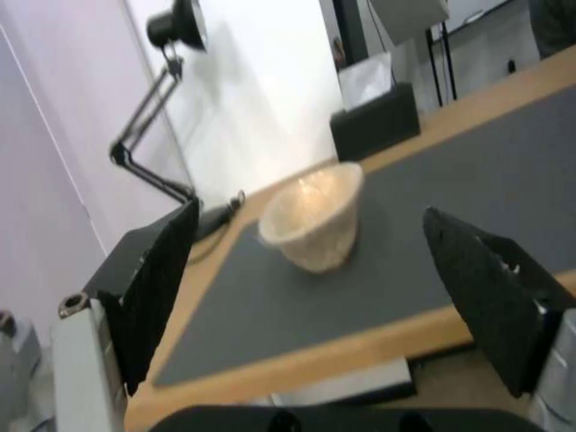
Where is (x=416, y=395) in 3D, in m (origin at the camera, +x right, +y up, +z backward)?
(0.491, -0.509, -1.110)

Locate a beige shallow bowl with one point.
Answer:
[312, 217]

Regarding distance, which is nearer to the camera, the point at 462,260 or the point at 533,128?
the point at 462,260

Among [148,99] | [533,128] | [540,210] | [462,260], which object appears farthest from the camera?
[148,99]

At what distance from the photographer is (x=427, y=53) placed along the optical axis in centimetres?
247.8

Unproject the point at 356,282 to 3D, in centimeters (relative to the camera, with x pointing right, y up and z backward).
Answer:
(8.3, -5.8, -35.0)

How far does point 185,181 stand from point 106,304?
934 millimetres

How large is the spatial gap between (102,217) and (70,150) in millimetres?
197

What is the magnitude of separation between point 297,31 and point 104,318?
0.845 meters

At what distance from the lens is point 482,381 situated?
3.431ft

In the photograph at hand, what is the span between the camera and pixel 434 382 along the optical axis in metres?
1.118

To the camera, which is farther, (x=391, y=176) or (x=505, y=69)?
(x=505, y=69)

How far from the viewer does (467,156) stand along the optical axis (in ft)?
1.567

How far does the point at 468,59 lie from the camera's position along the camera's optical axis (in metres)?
2.489

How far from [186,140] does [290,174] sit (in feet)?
1.139

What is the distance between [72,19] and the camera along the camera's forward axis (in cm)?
88.2

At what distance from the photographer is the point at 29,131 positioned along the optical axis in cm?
92.0

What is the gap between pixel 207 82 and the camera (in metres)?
0.888
